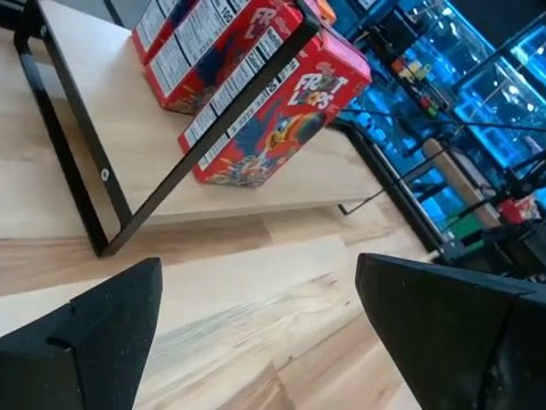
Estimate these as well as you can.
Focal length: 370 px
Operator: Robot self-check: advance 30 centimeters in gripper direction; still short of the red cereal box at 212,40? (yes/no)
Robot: no
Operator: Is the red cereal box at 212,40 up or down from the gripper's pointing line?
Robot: up
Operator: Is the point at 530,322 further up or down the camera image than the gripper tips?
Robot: down
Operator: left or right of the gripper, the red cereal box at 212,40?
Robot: left
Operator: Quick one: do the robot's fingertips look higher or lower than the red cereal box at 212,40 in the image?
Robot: lower
